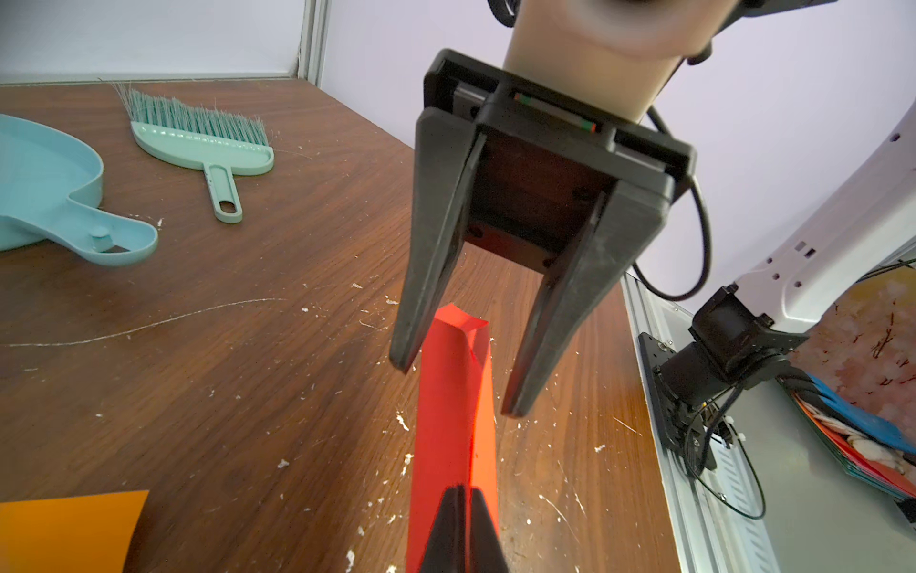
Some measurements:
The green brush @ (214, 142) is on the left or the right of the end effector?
My answer: left.
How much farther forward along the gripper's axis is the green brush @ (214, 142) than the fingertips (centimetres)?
Still 31.4 cm.
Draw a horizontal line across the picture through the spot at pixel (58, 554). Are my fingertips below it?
No.
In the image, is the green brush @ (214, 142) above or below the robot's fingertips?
The green brush @ (214, 142) appears above the robot's fingertips in the image.
